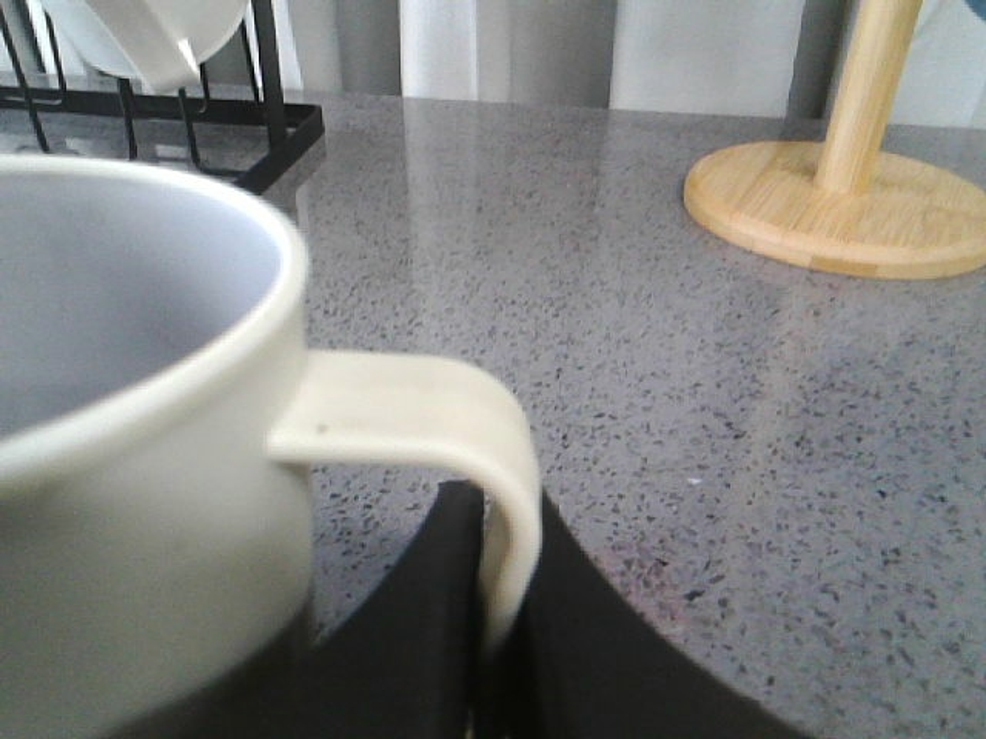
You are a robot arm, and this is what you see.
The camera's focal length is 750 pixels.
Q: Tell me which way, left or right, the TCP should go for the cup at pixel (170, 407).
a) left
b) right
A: a
